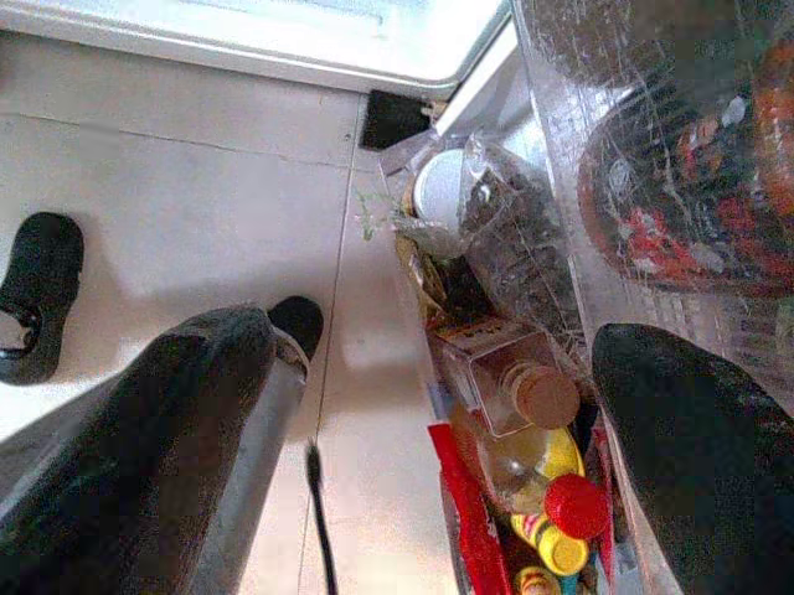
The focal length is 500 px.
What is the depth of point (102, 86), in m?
0.572
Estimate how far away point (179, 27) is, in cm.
43.1
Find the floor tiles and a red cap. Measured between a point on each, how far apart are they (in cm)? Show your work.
Floor tiles: pixel (161, 210), depth ≈ 60.1 cm
Red cap: pixel (572, 506), depth ≈ 24.8 cm
Gap in the image plane ≈ 42.3 cm
Depth gap = 60.1 - 24.8 = 35.3 cm
Straight-line distance = √(gap in the image plane² + depth gap²) = √(42.3² + 35.3²) = 55.1 cm
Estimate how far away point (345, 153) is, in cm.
61.5
